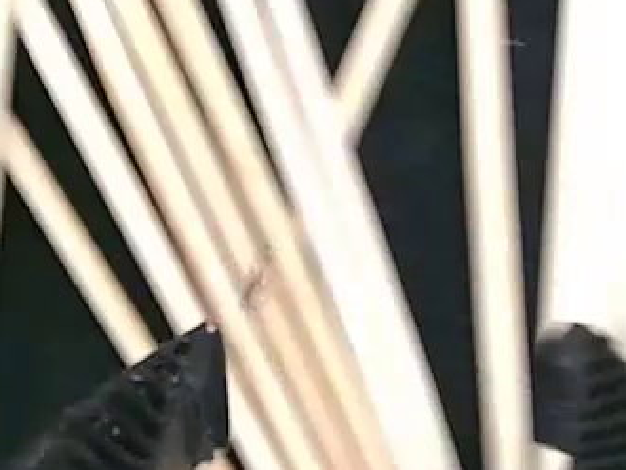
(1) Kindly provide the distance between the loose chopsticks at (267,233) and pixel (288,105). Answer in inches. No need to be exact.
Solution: 1
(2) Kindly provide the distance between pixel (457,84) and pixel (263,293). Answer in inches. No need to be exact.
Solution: 2
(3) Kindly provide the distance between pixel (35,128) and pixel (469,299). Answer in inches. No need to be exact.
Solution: 3
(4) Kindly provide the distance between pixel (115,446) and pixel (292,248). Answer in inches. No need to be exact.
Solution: 2
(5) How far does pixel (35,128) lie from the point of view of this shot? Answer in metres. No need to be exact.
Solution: 0.16
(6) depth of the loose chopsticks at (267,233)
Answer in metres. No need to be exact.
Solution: 0.15
